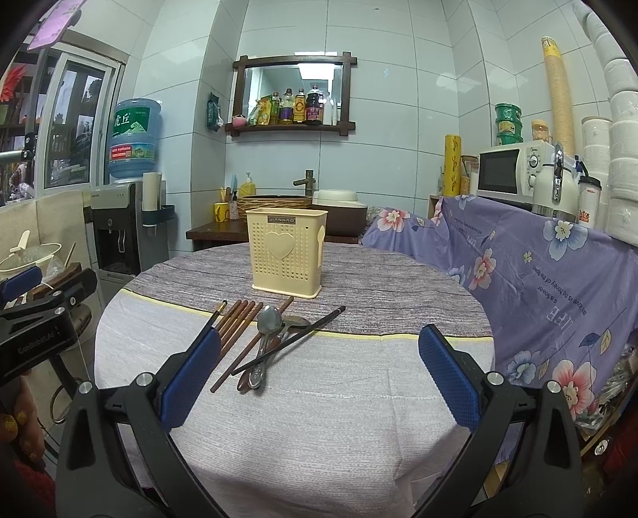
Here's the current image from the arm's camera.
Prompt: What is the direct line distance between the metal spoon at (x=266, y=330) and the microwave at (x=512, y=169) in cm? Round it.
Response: 105

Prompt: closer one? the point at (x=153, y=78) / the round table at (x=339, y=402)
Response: round table at (x=339, y=402)

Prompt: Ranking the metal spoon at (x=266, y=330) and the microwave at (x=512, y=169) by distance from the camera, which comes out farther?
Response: microwave

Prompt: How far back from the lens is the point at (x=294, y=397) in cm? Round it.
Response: 22

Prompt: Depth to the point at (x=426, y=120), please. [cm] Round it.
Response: 126

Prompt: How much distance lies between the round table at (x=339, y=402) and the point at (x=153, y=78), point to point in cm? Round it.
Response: 164

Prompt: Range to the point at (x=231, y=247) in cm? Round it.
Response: 77

